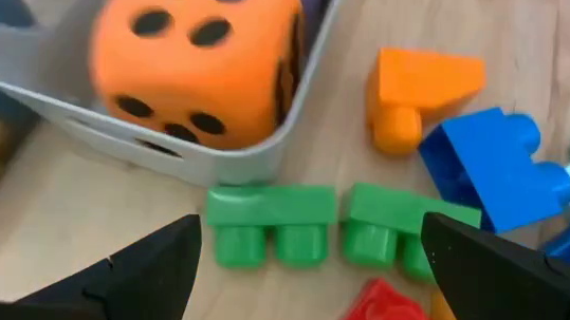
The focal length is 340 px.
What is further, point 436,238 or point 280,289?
point 280,289

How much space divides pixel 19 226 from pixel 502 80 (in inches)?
12.51

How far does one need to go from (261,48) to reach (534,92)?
206mm

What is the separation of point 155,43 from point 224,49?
28mm

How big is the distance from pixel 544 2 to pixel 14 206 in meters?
0.393

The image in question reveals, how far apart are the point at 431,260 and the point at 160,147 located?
0.112 meters

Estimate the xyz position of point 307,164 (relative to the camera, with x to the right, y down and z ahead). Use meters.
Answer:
(0.013, 0.003, 0.209)

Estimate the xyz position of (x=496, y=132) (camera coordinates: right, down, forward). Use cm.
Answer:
(11.5, -1.5, 18.8)

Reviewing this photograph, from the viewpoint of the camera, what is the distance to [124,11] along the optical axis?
5.47 inches

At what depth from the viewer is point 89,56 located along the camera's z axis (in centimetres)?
20.0

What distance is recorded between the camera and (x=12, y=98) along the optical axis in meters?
0.190

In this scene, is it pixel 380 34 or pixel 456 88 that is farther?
pixel 380 34

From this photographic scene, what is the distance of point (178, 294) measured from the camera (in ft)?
0.287

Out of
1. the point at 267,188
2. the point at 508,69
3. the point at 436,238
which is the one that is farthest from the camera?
the point at 508,69

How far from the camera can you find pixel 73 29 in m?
0.184

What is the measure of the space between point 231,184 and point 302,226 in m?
0.042

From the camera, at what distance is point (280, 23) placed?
0.475 feet

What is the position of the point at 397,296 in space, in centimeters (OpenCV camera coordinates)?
(5.1, 6.2, 15.6)

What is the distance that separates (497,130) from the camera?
0.617 ft

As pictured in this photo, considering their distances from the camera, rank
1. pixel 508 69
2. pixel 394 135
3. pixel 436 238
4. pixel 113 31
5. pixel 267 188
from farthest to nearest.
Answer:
pixel 508 69 → pixel 394 135 → pixel 267 188 → pixel 113 31 → pixel 436 238

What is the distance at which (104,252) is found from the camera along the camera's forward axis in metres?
0.184

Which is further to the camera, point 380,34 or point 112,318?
point 380,34

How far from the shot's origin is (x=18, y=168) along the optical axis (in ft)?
0.653
